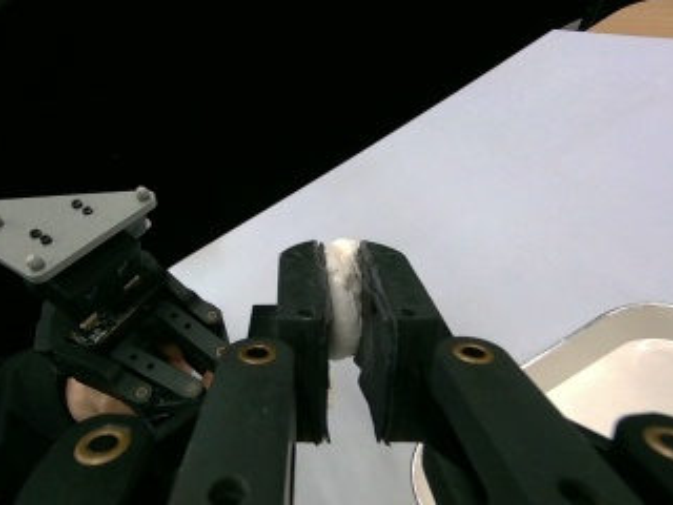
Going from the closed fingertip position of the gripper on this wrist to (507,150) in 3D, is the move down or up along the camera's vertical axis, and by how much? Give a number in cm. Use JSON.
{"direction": "up", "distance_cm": 9.1}

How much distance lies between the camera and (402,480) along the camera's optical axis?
22.7 cm

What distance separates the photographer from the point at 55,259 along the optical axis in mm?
177

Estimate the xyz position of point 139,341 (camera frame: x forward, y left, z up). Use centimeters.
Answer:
(21.8, 9.7, -4.4)

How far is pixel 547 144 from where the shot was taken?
37.5 cm

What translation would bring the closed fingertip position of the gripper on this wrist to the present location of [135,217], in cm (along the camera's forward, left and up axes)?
(8.2, 8.8, 2.2)

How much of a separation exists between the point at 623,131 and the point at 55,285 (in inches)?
14.84

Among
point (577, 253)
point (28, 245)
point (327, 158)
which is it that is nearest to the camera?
point (28, 245)

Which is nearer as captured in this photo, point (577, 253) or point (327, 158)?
point (577, 253)

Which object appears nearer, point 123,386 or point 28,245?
point 28,245

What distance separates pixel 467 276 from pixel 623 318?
9.6 centimetres

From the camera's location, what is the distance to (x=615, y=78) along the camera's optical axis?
402 mm

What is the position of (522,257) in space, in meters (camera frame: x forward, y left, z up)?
(0.300, -0.117, -0.003)

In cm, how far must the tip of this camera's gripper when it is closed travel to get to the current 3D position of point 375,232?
27.9

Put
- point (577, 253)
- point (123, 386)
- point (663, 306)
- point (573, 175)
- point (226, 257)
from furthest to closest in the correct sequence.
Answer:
point (226, 257) > point (573, 175) > point (577, 253) > point (663, 306) > point (123, 386)

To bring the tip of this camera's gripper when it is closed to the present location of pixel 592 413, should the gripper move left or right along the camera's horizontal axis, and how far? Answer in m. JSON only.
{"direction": "right", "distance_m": 0.114}

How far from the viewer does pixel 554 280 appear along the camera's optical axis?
0.277 meters

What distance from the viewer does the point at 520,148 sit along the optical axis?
388 millimetres

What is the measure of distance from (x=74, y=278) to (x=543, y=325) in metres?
0.237

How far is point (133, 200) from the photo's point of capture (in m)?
0.194

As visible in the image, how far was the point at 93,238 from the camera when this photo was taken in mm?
181

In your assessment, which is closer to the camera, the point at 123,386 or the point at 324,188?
the point at 123,386

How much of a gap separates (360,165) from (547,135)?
0.181 metres

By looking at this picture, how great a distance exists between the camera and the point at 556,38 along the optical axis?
0.508m

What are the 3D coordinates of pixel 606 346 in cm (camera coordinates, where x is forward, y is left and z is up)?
(22.9, -12.9, -4.5)

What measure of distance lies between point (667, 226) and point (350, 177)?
0.277m

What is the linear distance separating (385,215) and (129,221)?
0.807 ft
